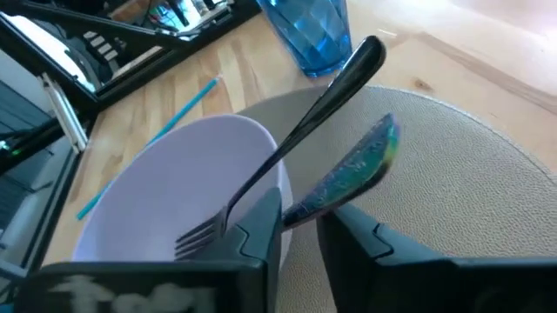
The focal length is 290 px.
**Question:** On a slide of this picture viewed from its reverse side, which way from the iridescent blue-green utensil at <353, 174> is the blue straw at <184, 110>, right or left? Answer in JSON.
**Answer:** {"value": "right"}

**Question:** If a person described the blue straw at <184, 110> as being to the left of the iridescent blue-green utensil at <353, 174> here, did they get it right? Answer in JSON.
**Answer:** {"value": "yes"}

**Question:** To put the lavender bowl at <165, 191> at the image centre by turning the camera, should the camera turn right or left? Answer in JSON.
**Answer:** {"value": "left"}

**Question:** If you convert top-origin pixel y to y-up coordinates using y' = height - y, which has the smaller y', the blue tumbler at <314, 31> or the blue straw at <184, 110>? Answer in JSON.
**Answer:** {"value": "the blue straw"}

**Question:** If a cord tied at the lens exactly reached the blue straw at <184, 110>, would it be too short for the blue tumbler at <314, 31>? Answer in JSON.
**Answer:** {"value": "no"}

